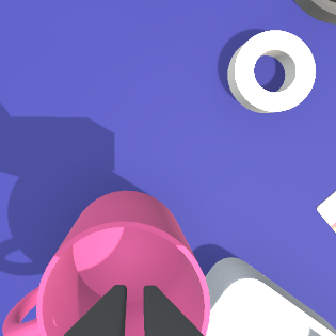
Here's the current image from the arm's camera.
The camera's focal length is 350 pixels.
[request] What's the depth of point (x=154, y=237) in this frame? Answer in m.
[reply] 0.282 m
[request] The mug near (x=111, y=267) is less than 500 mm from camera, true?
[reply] Yes
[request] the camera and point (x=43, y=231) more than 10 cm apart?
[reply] Yes
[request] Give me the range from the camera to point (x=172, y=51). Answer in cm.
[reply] 27.3 cm
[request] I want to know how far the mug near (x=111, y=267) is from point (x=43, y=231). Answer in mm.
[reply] 62 mm
